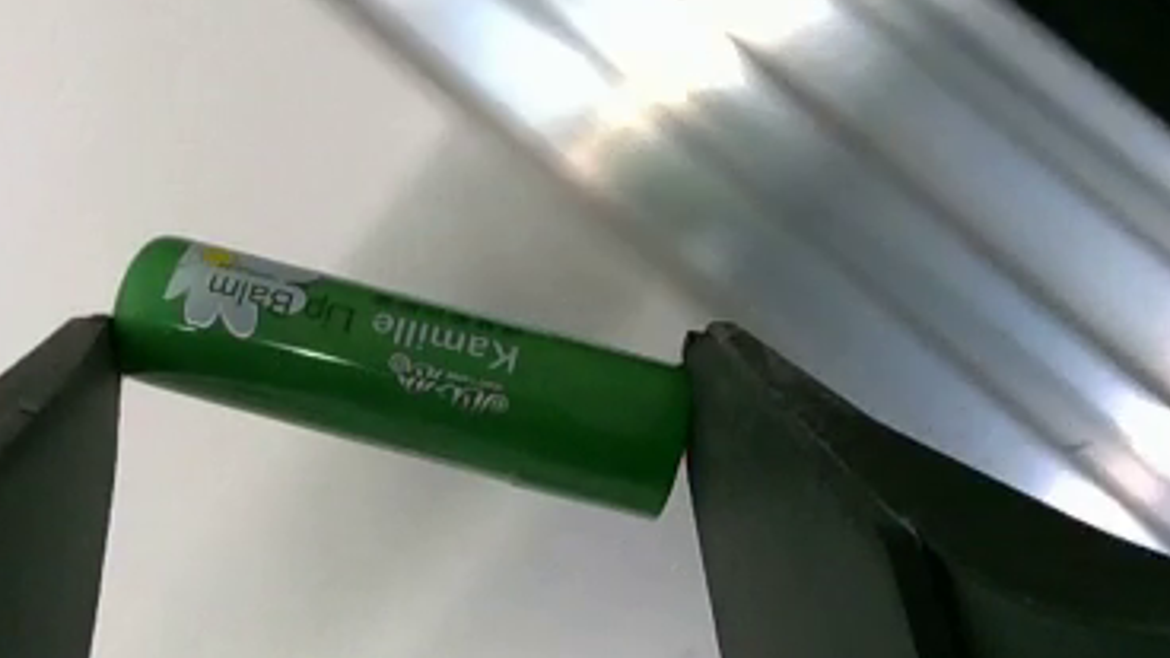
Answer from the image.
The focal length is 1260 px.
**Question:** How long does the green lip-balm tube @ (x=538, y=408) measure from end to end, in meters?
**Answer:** ~0.066 meters

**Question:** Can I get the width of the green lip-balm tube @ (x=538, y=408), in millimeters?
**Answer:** ~17 millimeters

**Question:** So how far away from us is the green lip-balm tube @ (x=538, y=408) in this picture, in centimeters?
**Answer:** ~13.8 centimeters

